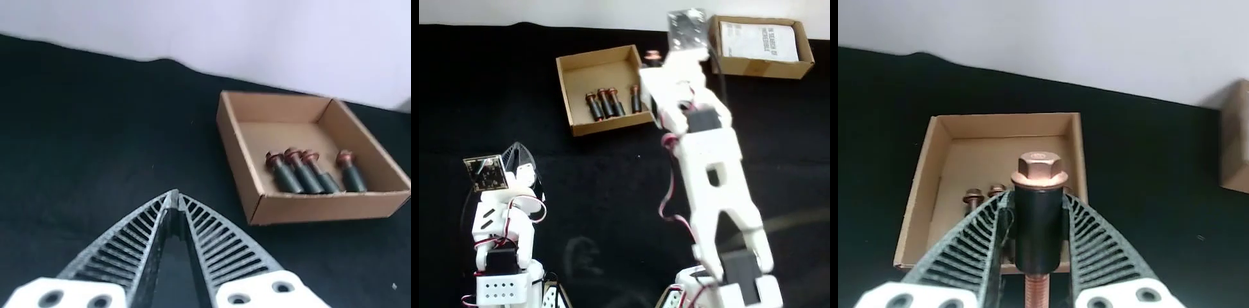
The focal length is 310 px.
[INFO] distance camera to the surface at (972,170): 13.3 in
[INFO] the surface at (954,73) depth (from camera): 16.7 in
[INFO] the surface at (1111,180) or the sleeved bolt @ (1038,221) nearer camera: the sleeved bolt @ (1038,221)
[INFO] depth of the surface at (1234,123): 12.9 in
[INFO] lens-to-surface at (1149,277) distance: 3.3 in
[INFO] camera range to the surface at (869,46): 16.8 in
